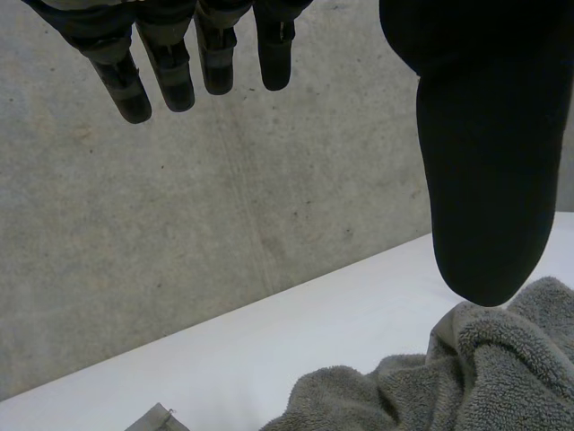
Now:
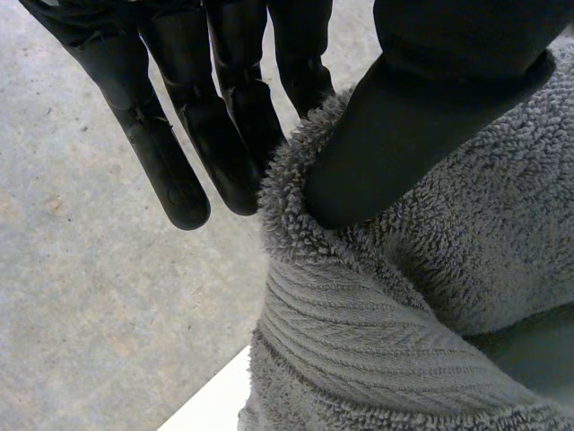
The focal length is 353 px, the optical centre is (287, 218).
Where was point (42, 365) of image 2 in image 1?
[19, 269]
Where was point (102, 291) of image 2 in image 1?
[96, 225]
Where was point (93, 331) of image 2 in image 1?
[74, 257]
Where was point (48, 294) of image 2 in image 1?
[48, 209]
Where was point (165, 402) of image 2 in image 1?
[112, 343]
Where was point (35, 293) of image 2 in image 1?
[37, 204]
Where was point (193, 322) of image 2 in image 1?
[164, 283]
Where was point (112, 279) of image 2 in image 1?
[108, 218]
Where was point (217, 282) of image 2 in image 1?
[199, 256]
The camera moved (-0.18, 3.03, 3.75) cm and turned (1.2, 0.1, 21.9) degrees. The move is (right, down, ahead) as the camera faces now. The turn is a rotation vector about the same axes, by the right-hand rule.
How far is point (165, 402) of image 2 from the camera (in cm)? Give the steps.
Match in image 1: (112, 343)
Lens distortion: small
With the camera's turn undone = (112, 343) rotated by (-1.2, -0.1, -21.9) degrees = (171, 408)
Shift in x = 171 - 165 = 6 px, too small to triangulate
Depth ≈ 61.5 cm
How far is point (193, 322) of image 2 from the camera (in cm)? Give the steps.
Match in image 1: (164, 283)
Lens distortion: small
With the camera's turn undone = (164, 283) rotated by (-1.2, -0.1, -21.9) degrees = (197, 332)
Shift in y = 332 - 322 = 10 px
Pixels from centre = 332 - 218 = 114 px
Depth = (focal length × move down - pixels from centre × move ahead) / shift = (353 × 3.03 - 114 × 3.75) / 10 = (1069.59 - 427.5) / 10 = 642.09 / 10 = 64.2 cm
